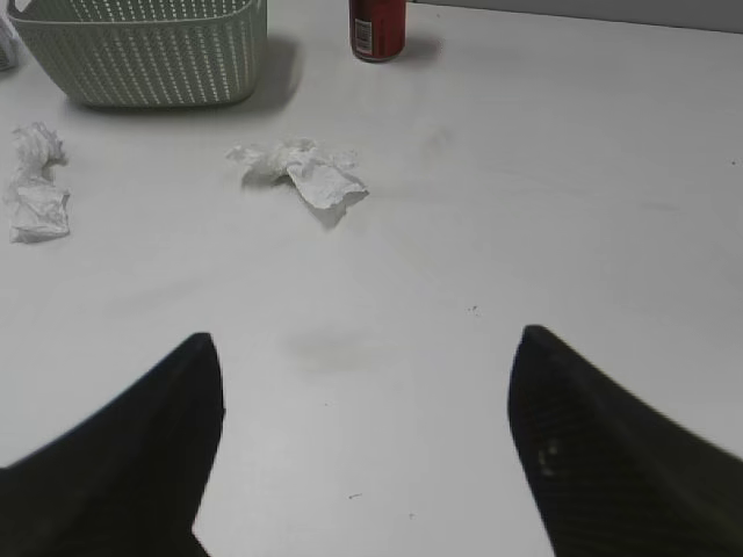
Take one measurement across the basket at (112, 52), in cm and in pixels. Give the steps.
Actual size ≈ 18.8 cm
Opposite edges: (33, 53), (262, 53)
Size in the image = 262 − 33 = 229 px
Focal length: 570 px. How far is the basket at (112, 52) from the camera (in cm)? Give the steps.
Distance from the camera = focal length × actual size ÷ size in the image = 570 × 18.8 ÷ 229 = 46.8 cm
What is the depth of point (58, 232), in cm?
43.5
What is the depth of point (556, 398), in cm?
9.8
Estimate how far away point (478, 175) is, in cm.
46.7
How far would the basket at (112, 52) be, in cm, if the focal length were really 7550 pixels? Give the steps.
Distance from the camera = focal length × actual size ÷ size in the image = 7550 × 18.8 ÷ 229 = 619.8 cm
